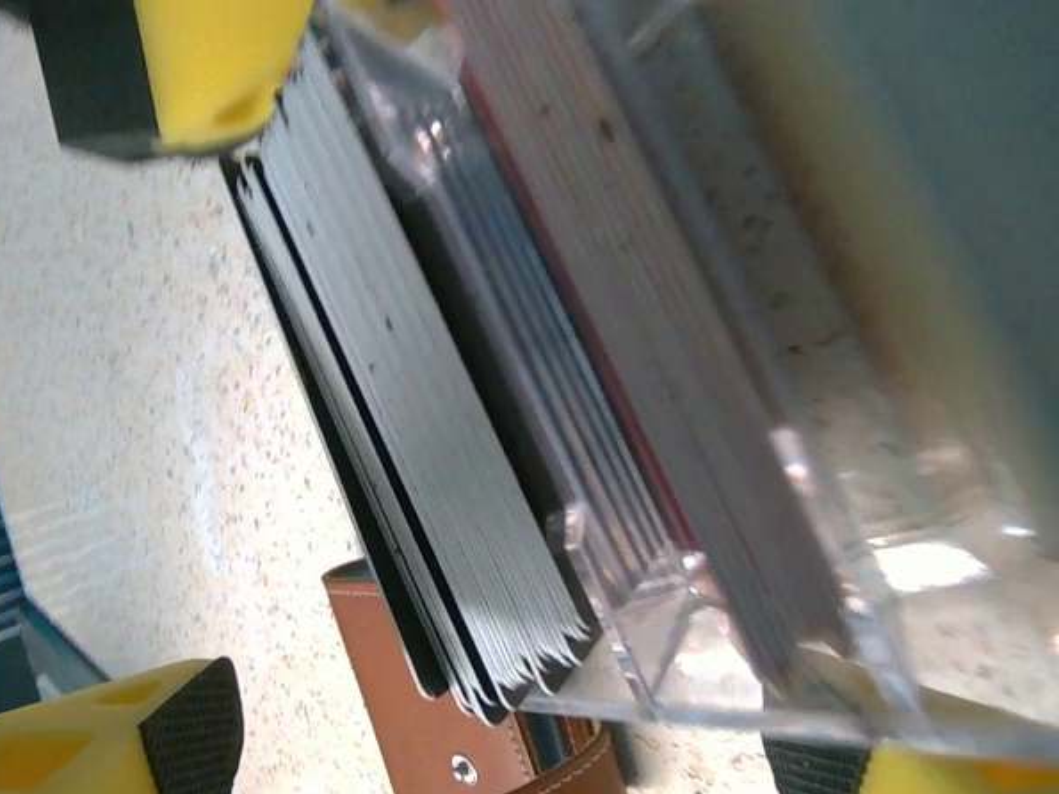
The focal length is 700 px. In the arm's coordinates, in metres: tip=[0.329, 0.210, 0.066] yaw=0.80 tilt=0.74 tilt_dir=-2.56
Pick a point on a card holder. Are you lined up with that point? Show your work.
Card holder: at (483, 784)
Where the gripper would land if lowered vertically: (502, 693)
Error right in the image ≈ -0.044 m
Error up in the image ≈ -0.075 m
Image right, in the arm's axes = (cos(yaw), sin(yaw)) = (cos(0.80), sin(0.80)) = (0.697, 0.717)
Image up, in the arm's axes = (-sin(yaw), cos(yaw)) = (-0.717, 0.697)
Move = error right × image right + error up × image up = -0.044 × (0.697, 0.717) + (-0.075) × (-0.717, 0.697) = (0.023, -0.084) m
Target = tip + move = (0.329, 0.210) + (0.023, -0.084) = (0.352, 0.126) m
Distance to move = √(0.023² + (-0.084)²) = 0.087 m
Lined up (within 0.02 m)? 0.087 ≥ 0.02, so no
